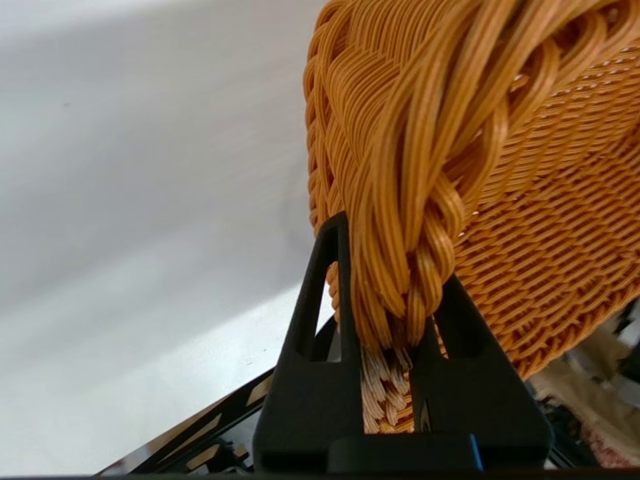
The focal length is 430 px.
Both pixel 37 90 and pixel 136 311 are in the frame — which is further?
pixel 136 311

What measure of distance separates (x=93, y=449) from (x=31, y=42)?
10.73 inches

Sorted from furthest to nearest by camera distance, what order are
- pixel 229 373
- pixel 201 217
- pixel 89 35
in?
pixel 229 373
pixel 201 217
pixel 89 35

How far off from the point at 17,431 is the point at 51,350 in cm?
6.5

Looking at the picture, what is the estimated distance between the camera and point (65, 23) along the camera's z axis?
19.2cm

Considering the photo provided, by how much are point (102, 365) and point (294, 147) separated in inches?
7.45

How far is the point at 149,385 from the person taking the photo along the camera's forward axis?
12.40 inches

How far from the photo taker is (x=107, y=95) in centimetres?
21.3

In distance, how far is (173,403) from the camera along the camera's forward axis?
0.336 meters

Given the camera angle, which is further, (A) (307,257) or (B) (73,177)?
(A) (307,257)

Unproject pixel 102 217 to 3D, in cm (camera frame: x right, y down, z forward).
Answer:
(-11.8, -1.2, 24.0)

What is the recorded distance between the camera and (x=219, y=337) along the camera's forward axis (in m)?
0.327

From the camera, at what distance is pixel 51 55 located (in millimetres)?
195

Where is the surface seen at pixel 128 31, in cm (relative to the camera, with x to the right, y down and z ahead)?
(-8.8, -9.7, 20.4)

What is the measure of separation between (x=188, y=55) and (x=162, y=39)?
0.54 inches

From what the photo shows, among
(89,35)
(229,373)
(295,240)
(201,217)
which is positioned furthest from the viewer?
(229,373)

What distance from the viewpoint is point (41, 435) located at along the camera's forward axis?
0.291 meters

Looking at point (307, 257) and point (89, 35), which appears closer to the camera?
point (89, 35)

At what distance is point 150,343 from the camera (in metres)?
0.297

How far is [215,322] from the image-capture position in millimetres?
318

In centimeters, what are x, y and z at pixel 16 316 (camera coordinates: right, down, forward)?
(-16.6, 4.2, 24.3)

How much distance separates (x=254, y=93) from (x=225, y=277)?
0.125 metres

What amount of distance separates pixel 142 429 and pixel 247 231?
7.03 inches
